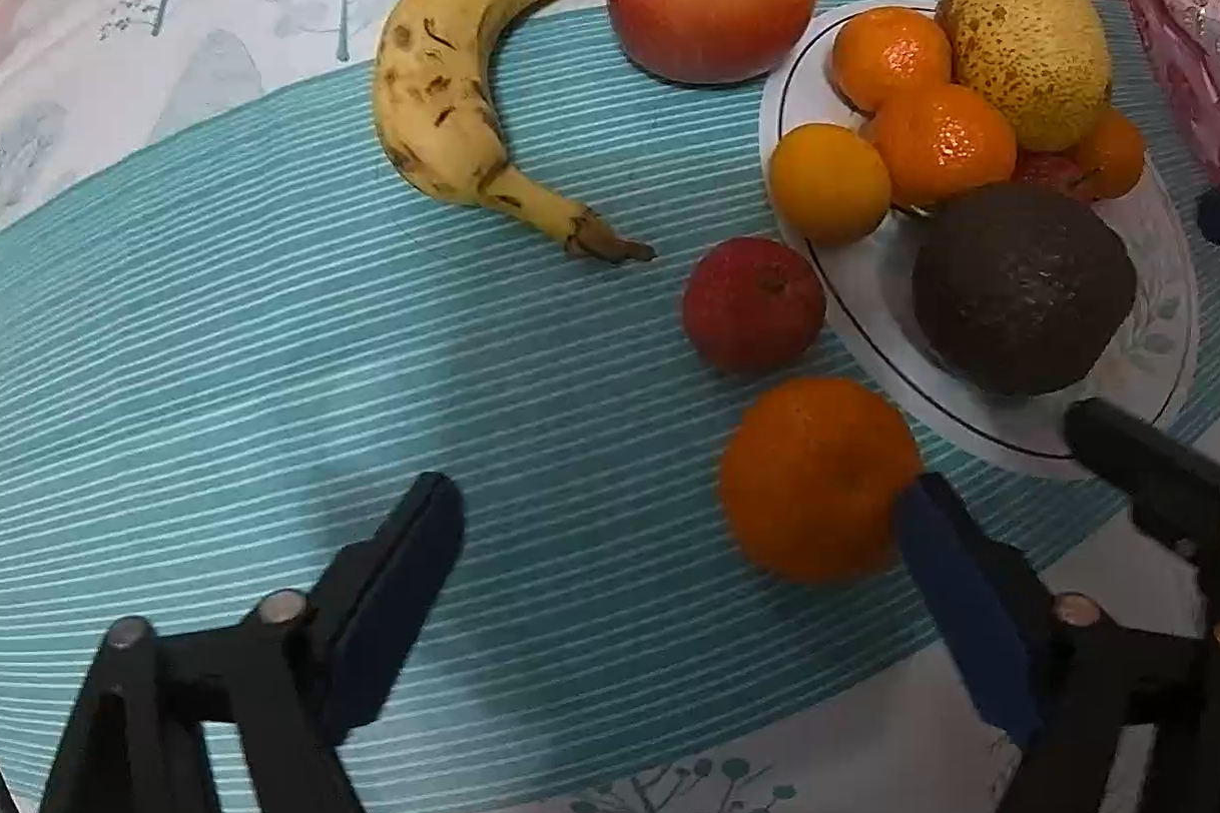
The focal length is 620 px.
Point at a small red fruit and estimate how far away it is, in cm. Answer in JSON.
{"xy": [753, 300], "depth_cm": 13.6}
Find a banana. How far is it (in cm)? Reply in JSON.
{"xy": [436, 119], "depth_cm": 14.6}
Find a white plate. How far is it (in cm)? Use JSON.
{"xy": [1142, 372], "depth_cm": 17.5}
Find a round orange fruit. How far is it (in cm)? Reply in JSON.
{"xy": [814, 468], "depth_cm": 11.4}
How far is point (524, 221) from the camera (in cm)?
15.9
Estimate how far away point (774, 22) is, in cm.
16.0
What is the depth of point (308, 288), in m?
0.151
